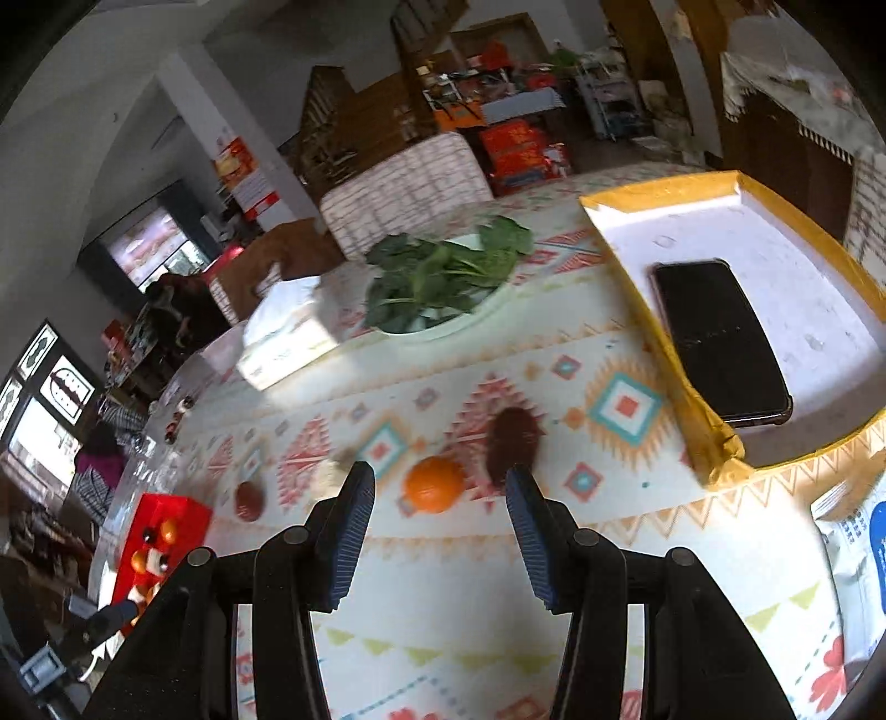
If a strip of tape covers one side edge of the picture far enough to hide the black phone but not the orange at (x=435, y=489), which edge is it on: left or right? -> Right
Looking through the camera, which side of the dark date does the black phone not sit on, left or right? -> Left
